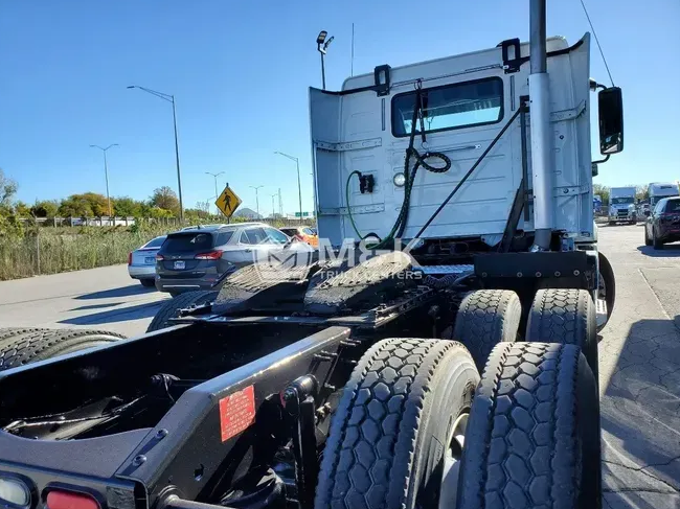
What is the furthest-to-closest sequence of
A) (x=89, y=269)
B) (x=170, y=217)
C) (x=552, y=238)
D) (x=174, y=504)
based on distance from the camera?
(x=170, y=217) > (x=89, y=269) > (x=552, y=238) > (x=174, y=504)

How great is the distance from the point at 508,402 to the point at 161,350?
1863 mm

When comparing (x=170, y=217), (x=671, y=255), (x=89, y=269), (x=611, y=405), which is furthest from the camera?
(x=170, y=217)

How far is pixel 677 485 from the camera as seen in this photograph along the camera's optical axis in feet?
10.2

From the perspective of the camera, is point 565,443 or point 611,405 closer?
point 565,443

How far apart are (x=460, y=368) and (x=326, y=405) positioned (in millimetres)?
570

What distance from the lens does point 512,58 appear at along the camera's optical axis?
5.41 metres

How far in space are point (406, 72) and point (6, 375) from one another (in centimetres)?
474

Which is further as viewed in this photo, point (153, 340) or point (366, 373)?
point (153, 340)

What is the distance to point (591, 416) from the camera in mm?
1902

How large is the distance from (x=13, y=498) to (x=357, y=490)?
1022 millimetres

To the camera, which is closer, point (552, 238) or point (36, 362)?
point (36, 362)

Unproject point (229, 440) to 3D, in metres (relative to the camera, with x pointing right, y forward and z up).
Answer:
(-0.34, 1.75, -0.58)

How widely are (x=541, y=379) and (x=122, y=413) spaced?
6.05ft

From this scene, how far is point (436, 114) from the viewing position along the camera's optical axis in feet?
18.9

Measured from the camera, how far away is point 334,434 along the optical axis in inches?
71.7

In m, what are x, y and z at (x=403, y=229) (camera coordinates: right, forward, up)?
(0.66, 5.92, 0.26)

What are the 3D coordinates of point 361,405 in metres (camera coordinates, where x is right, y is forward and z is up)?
(0.07, 1.86, -0.49)

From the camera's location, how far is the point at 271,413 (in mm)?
2025

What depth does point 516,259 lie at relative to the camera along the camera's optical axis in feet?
13.7

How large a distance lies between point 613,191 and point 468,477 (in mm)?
48638

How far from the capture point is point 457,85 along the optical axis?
5642mm

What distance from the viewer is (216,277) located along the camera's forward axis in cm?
1074
